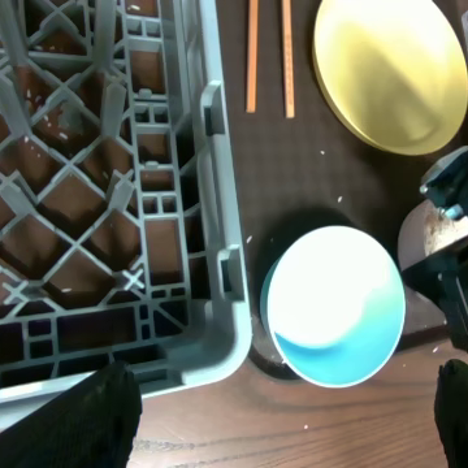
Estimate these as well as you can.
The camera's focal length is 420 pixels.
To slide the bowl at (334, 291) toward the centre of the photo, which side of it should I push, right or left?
Right

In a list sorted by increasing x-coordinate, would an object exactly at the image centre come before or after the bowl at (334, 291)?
Before

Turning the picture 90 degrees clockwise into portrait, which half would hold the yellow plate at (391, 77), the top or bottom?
Bottom

